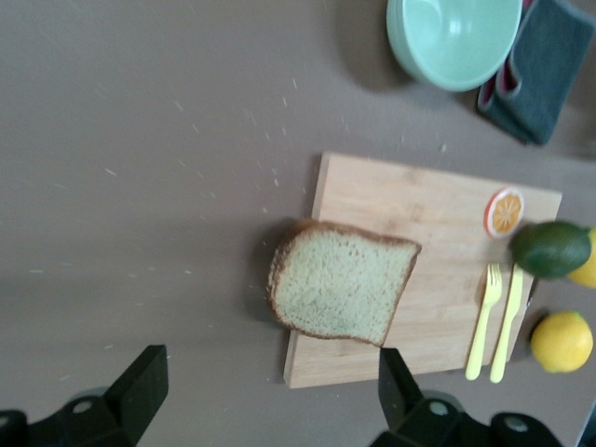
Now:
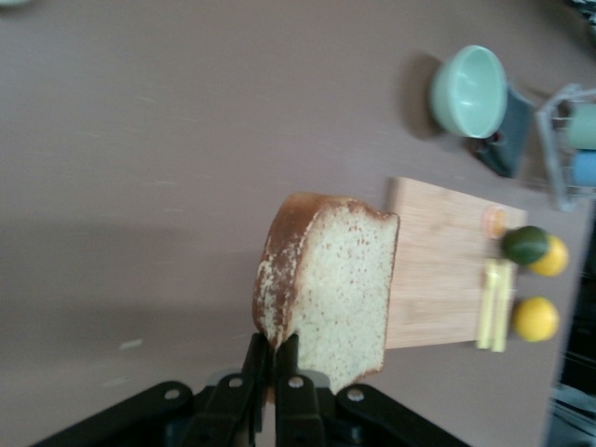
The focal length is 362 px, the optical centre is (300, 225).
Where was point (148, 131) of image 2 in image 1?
out of view
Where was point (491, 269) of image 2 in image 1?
[492, 279]
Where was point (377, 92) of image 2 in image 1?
[284, 18]
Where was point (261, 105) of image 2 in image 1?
[52, 52]
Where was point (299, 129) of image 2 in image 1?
[134, 88]
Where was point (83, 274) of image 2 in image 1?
out of view
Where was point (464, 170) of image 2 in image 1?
[455, 137]
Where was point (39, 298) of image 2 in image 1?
out of view
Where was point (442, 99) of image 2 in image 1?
[395, 23]
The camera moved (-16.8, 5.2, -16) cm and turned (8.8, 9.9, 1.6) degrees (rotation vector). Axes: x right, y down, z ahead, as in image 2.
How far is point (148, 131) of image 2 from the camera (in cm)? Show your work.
Same point in image 1: out of view, so can't triangulate
Depth by eye: about 32.8 cm
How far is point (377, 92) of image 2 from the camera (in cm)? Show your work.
Same point in image 1: (284, 18)
Lens distortion: small
Without the rotation = (284, 18) rotated by (-8.8, -9.9, -1.6) degrees = (219, 84)
Shift in x = 219 - 377 = -158 px
Pixels from centre = 219 - 300 = -81 px
Depth = (focal length * move right - pixels from centre * move ahead) / shift = (362 * (-16.8) - (-81) * (-16)) / (-158) = (-6081.6 - 1296) / (-158) = -7377.6 / (-158) = 46.7 cm
